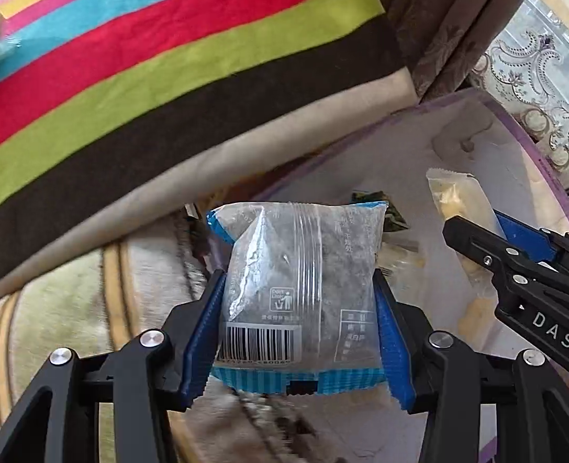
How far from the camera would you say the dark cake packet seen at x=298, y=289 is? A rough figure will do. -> The depth is 10 centimetres.
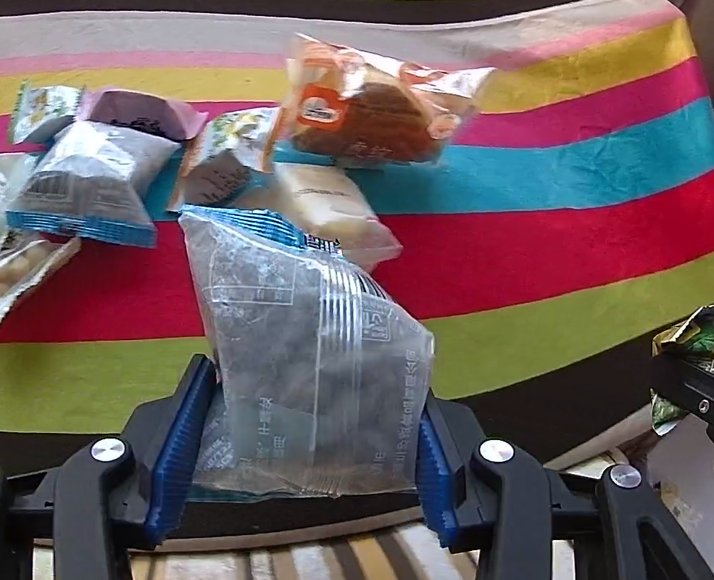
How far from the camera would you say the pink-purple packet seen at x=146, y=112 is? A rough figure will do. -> The depth is 23 centimetres.
